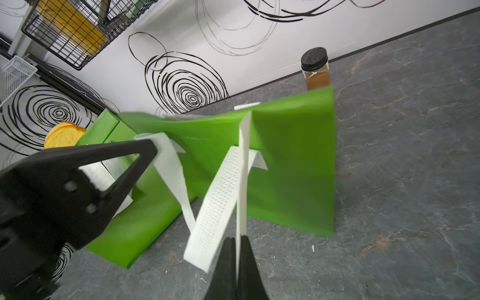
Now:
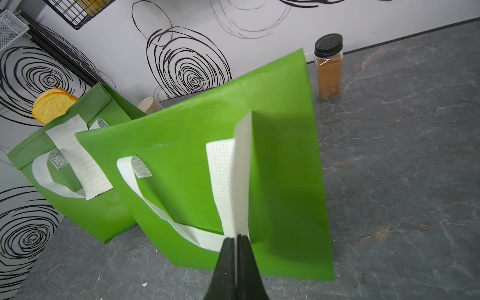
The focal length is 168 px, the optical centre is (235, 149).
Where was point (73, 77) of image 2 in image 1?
[79, 107]
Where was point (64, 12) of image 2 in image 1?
[67, 57]
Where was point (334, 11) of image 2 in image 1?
[318, 22]
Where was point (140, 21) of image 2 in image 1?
[136, 50]
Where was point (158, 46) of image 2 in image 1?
[155, 71]
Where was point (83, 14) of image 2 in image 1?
[83, 57]
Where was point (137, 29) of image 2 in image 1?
[135, 57]
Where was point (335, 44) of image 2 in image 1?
[320, 58]
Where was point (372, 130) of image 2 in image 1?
[365, 137]
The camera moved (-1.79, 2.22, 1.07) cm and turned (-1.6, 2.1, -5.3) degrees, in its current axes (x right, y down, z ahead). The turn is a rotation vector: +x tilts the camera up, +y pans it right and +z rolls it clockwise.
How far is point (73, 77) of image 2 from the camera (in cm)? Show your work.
In image 1: (79, 107)
Lens distortion: small, but non-square pixels can throw off triangulation
Depth ~ 65.6 cm
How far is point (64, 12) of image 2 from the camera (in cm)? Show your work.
In image 1: (67, 57)
Lens distortion: small, but non-square pixels can throw off triangulation
Depth ~ 30.9 cm
